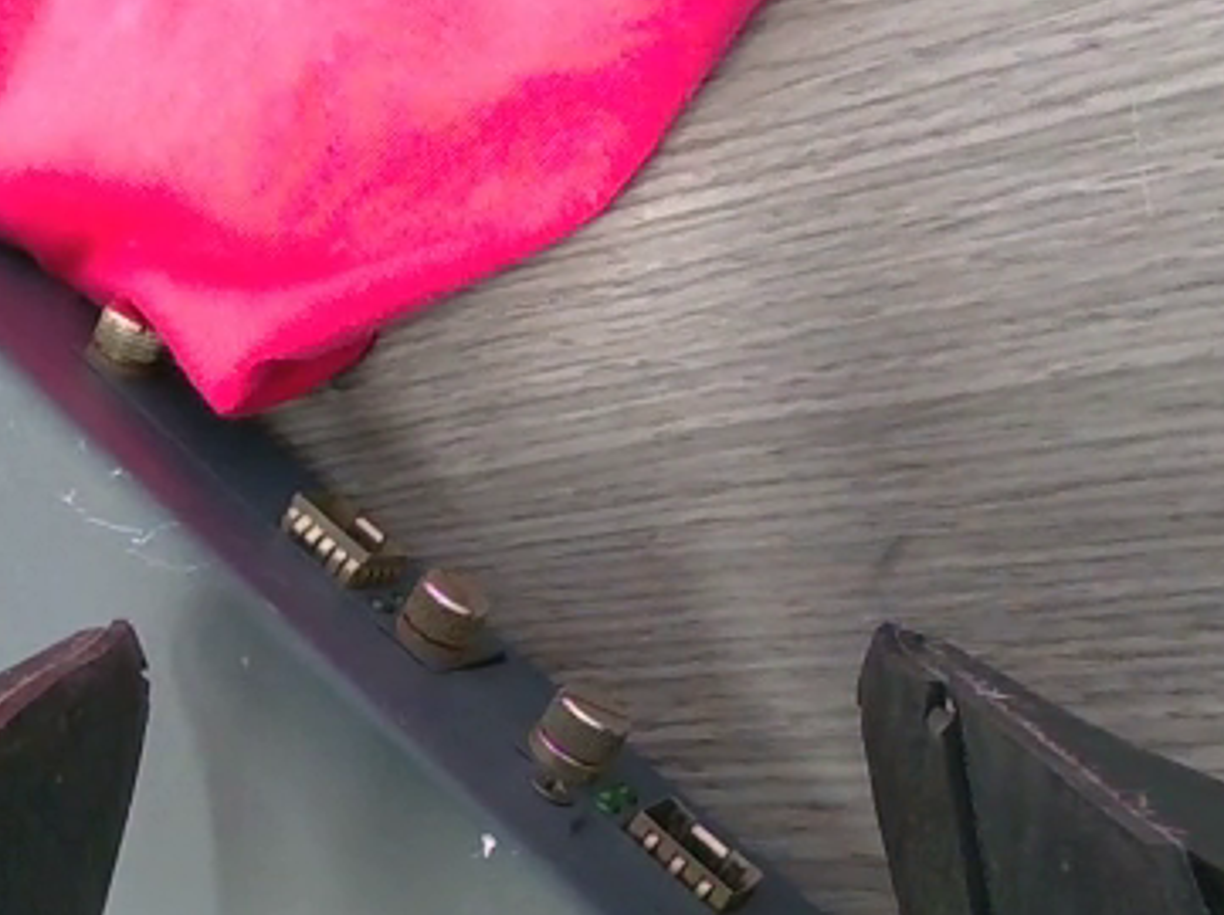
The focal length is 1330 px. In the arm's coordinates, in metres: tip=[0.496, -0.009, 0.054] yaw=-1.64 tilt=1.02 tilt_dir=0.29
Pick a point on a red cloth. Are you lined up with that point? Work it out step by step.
Red cloth: at (286, 8)
Where the gripper would land if it went straight down: (633, 652)
Offset right in the picture ≈ -0.043 m
Offset up in the picture ≈ 0.089 m
Picture right, in the arm's axes = (cos(yaw), sin(yaw)) = (cos(-1.64), sin(-1.64)) = (-0.069, -0.998)
Picture up, in the arm's axes = (-sin(yaw), cos(yaw)) = (0.998, -0.069)
Move = offset right · picture right + offset up · picture up = -0.043 · (-0.069, -0.998) + 0.089 · (0.998, -0.069) = (0.092, 0.037) m
New position = tip + move = (0.496, -0.009) + (0.092, 0.037) = (0.588, 0.028) m
Length of the move = √(0.092² + 0.037²) = 0.099 m
Lined up (within 0.02 m)? 0.099 ≥ 0.02, so no
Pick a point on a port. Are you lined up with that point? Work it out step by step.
Port: at (676, 838)
Where the gripper would land if it went straight down: (633, 652)
Offset right in the picture ≈ 0.011 m
Offset up in the picture ≈ -0.021 m
Picture right, in the arm's axes = (cos(yaw), sin(yaw)) = (cos(-1.64), sin(-1.64)) = (-0.069, -0.998)
Picture up, in the arm's axes = (-sin(yaw), cos(yaw)) = (0.998, -0.069)
Move = offset right · picture right + offset up · picture up = 0.011 · (-0.069, -0.998) + (-0.021) · (0.998, -0.069) = (-0.022, -0.010) m
New position = tip + move = (0.496, -0.009) + (-0.022, -0.010) = (0.474, -0.019) m
Length of the move = √((-0.022)² + (-0.010)²) = 0.024 m
Lined up (within 0.02 m)? 0.024 ≥ 0.02, so no
